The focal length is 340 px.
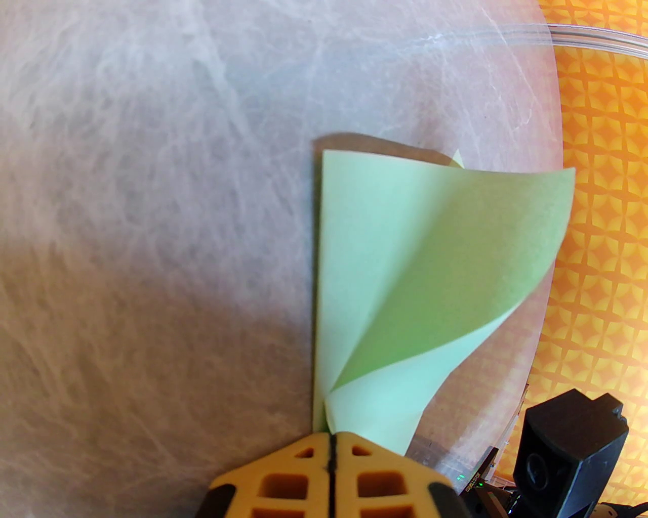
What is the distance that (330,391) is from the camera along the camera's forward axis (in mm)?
88

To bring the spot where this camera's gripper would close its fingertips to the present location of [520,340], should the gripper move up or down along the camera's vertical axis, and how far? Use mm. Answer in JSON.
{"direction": "down", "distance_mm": 28}

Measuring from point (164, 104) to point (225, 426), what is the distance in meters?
0.06

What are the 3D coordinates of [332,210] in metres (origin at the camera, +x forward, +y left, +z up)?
(0.075, -0.003, 0.013)

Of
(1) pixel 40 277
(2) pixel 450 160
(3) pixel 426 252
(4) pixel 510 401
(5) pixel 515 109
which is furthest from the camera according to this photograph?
(4) pixel 510 401

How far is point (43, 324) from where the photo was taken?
0.123 ft

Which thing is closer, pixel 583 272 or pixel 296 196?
pixel 296 196

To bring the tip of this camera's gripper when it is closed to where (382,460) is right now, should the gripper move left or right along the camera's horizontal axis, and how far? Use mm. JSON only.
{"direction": "right", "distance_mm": 20}

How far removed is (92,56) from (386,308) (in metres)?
0.09

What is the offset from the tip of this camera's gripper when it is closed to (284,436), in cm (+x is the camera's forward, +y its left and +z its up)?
(-1.1, 0.4, 0.3)

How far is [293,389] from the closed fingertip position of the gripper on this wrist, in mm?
21

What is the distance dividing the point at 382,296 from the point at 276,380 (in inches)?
1.41

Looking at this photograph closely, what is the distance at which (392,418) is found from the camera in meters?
0.12

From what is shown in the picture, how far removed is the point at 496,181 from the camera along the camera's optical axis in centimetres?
9.6

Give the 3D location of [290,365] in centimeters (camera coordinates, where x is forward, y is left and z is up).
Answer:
(7.7, 0.7, -2.2)

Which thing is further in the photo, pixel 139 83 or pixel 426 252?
pixel 426 252

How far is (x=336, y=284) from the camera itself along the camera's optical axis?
8.0 centimetres

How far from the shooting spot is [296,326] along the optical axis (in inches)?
2.98

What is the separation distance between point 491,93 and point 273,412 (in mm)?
172

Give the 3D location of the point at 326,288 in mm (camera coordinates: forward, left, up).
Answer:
(79, -1, -4)

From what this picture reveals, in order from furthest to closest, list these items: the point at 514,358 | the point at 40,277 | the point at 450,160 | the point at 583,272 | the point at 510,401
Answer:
the point at 583,272 > the point at 510,401 > the point at 514,358 > the point at 450,160 > the point at 40,277

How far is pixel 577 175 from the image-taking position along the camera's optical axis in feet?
1.49

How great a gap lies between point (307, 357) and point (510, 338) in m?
0.25

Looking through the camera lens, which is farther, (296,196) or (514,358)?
(514,358)

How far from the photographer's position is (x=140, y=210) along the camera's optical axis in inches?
1.85

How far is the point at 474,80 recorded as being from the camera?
0.12m

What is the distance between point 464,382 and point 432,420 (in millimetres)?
39
